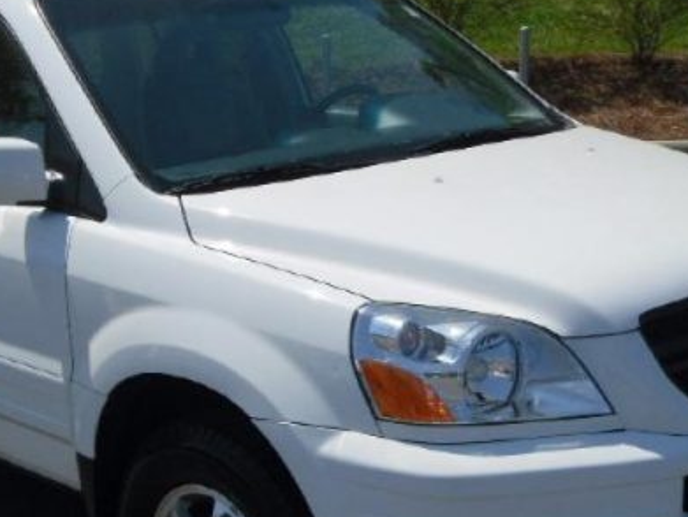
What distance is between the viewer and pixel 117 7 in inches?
185

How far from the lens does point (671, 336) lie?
11.9 ft

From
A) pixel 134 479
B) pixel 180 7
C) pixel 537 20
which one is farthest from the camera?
pixel 537 20

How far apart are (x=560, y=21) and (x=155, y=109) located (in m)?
15.4

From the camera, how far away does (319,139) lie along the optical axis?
14.8ft

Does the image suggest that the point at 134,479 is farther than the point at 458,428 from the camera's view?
Yes

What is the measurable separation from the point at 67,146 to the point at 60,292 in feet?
1.37

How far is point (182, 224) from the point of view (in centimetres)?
399

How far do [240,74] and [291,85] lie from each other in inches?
6.9

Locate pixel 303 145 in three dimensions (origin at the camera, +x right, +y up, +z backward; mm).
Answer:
(-115, 320, -4483)

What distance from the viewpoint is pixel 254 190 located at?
412 cm

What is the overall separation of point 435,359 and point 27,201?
4.43 feet

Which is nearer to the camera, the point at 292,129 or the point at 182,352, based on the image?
the point at 182,352

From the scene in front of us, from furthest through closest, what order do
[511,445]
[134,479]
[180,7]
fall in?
[180,7]
[134,479]
[511,445]

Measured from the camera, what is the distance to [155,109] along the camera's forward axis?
14.4ft

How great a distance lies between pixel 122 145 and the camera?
4253 millimetres

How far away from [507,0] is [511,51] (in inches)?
92.5

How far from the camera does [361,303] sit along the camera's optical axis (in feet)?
11.6

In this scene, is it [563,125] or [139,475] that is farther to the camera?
[563,125]

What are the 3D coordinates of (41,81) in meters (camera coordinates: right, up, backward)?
(-0.85, 0.50, -4.44)

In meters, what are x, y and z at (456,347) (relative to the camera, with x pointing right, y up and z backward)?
(0.24, -0.19, -3.46)

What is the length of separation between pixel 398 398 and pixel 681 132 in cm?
1033

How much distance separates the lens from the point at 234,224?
3919mm
